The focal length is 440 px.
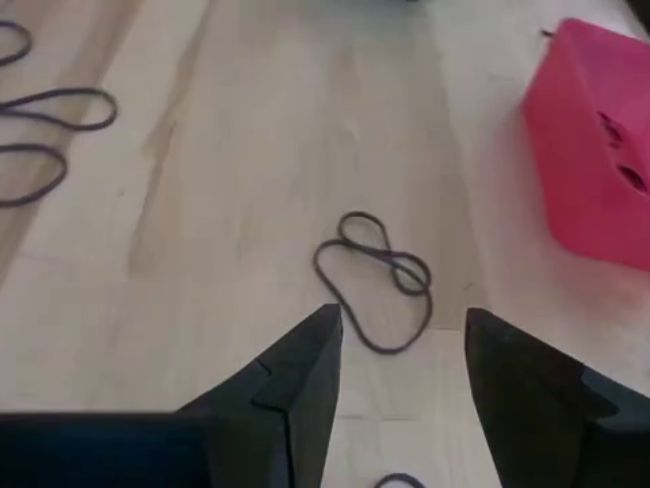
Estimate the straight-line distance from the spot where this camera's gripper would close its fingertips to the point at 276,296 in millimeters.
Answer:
122

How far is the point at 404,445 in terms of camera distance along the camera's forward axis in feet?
0.631

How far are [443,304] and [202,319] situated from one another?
0.125 m

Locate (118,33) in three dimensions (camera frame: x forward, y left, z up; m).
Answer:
(0.306, 0.137, 0.141)

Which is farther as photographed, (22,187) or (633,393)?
(22,187)

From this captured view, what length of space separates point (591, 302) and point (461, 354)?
10.3 centimetres

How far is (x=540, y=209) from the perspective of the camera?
0.294 meters

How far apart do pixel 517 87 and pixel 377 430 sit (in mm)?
323

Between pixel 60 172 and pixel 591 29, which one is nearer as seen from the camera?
pixel 60 172

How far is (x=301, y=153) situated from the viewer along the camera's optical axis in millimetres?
278

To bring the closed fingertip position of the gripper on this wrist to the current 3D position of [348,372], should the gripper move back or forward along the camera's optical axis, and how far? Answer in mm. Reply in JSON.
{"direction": "forward", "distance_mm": 99}

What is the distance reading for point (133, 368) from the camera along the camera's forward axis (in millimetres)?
191

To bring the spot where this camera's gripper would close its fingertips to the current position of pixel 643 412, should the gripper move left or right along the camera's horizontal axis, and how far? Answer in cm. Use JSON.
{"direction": "right", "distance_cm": 2.2}

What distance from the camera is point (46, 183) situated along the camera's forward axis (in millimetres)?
232

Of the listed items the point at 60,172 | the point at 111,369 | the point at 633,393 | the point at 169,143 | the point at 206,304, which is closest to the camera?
the point at 633,393

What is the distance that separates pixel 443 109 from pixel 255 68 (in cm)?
14.4

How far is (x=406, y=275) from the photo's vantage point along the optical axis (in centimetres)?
24.3

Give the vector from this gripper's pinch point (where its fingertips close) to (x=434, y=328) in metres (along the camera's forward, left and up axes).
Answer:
(0.120, -0.037, -0.026)

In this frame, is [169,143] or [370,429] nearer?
[370,429]

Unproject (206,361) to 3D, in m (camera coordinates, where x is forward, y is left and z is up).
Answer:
(0.198, 0.052, -0.052)

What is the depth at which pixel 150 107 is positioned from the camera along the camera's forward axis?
274 millimetres

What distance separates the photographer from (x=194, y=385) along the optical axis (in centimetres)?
19.1

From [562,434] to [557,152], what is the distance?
0.278 meters

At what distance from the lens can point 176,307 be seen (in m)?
0.209

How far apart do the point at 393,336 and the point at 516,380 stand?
0.487 feet

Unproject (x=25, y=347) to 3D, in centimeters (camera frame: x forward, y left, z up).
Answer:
(18.8, 12.1, -4.2)

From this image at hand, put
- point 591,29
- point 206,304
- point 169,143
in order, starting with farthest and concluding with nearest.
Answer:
point 591,29, point 169,143, point 206,304
